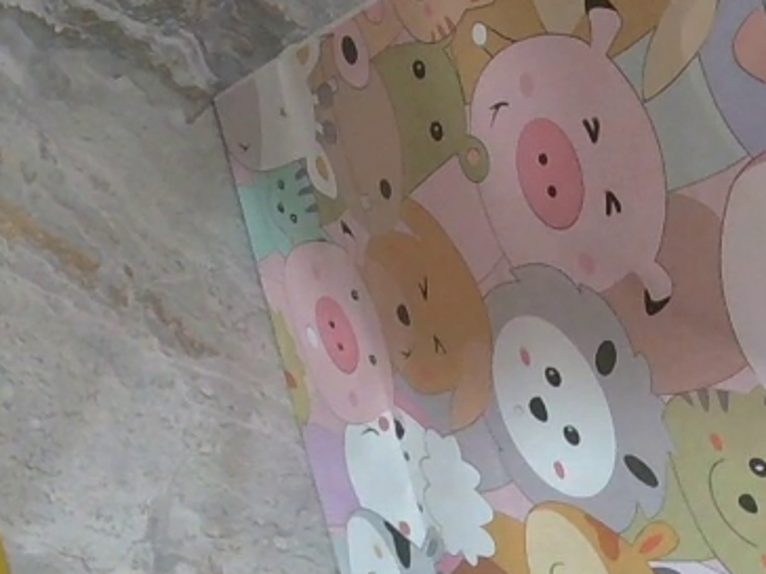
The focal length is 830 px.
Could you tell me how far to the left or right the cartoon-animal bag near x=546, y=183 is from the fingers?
Right by 32 mm

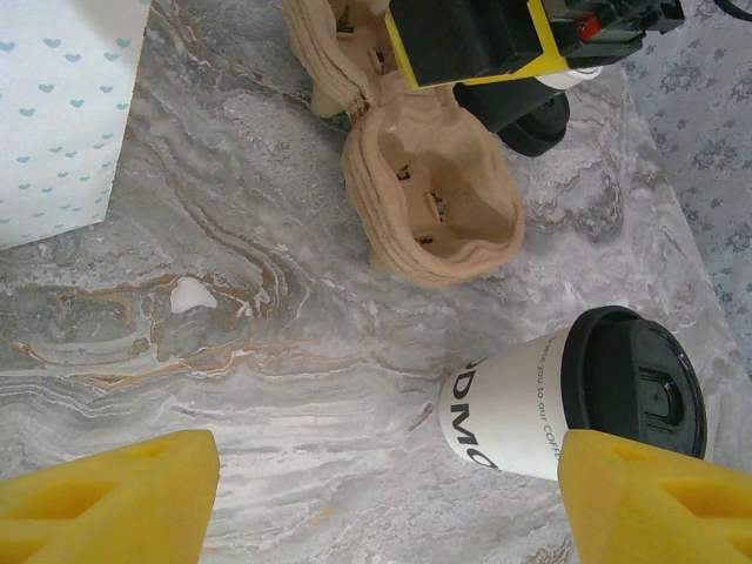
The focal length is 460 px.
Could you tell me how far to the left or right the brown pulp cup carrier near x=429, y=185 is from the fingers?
Right by 27 mm

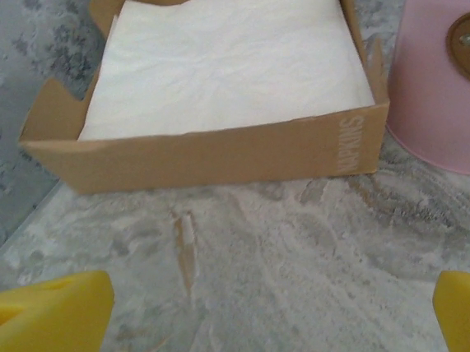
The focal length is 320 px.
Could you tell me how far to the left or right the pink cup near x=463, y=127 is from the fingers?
Right by 98 mm

